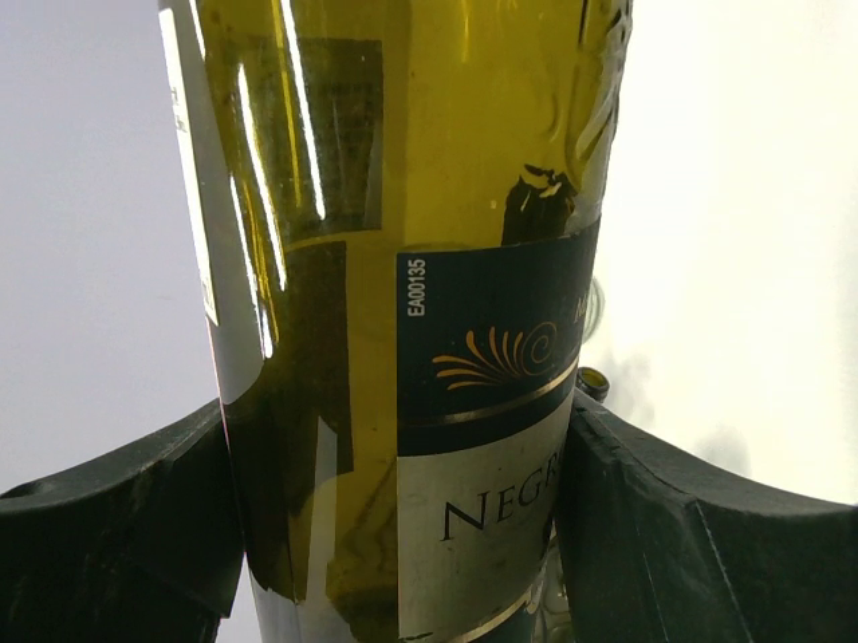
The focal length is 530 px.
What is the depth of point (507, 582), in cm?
10.3
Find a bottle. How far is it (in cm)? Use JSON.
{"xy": [394, 160], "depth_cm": 6.8}
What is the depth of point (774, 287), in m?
0.31
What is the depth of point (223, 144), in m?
0.07
